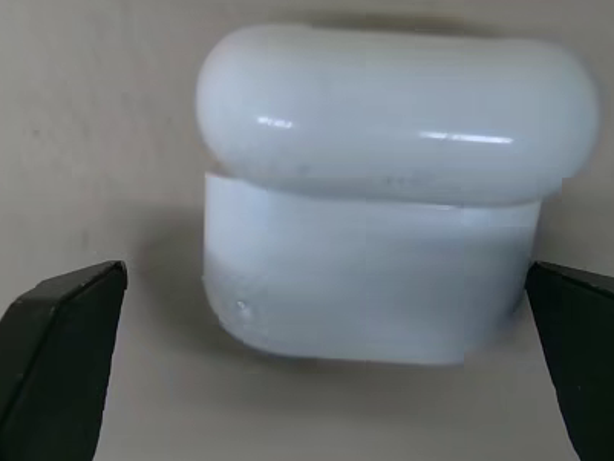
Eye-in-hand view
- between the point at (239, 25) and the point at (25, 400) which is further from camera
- The point at (239, 25)
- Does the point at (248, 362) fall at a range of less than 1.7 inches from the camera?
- No
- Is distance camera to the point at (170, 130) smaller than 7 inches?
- Yes
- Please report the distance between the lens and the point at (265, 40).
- 3.2 inches
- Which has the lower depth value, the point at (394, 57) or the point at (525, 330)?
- The point at (394, 57)
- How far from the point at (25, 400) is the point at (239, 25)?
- 2.4 inches
